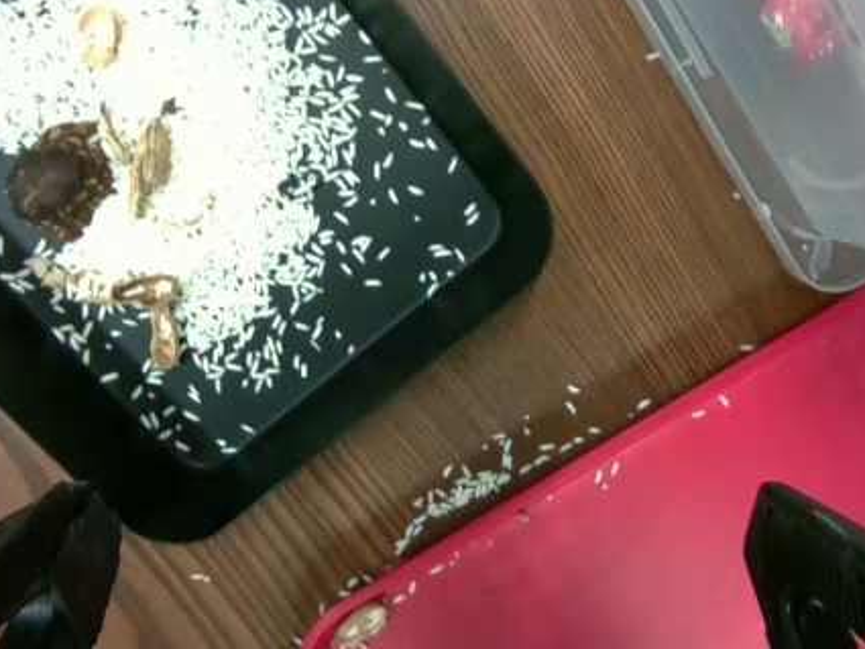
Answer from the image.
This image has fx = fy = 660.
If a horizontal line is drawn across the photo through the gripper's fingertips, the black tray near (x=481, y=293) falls above it.
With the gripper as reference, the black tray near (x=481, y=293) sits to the right.
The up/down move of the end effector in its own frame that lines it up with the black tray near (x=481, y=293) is 0.047 m down.
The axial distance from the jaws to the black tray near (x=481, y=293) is 0.164 m.
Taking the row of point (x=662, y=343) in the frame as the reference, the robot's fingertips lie below it.
